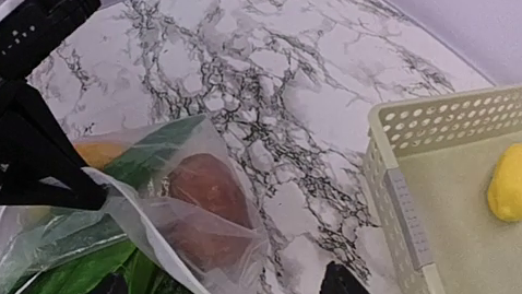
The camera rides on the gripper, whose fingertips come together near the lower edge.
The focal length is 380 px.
How far in the gripper's pointing direction does the lemon at (521, 176) lie beyond the fingertips, in cm? Roughly is fine. Tell me briefly.

14 cm.

How far in the gripper's pointing direction does the pale green basket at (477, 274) lie beyond the fingertips, in cm? Roughly is fine. Tell me briefly.

10 cm.

side-to-side offset of the lemon at (521, 176) from fingertips
[cm] Roughly is fine. Tell me briefly.

28 cm to the right, roughly.

